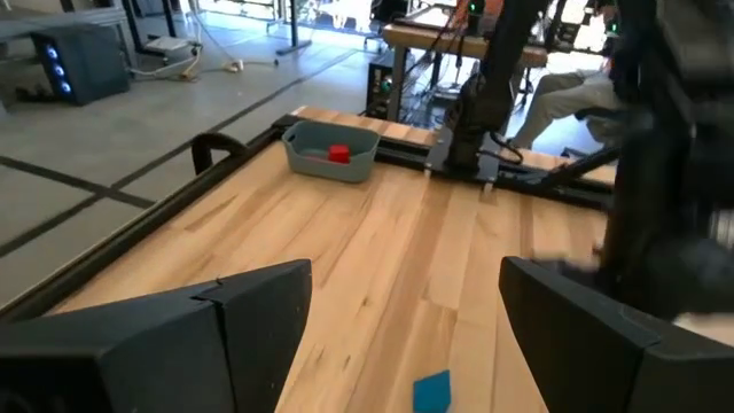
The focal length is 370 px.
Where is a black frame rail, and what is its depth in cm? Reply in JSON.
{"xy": [556, 184], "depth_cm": 61.9}
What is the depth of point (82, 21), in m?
2.775
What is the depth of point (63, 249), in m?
1.606
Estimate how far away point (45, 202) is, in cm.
185.3
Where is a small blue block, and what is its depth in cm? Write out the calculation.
Pixel: (431, 388)
Edges: (414, 391), (450, 391)
Span in the image = 450 - 414 = 36 px
Physical span: about 3.3 cm
Distance = focal length * physical span / span in the image = 370 * 3.3 / 36 = 33.9 cm
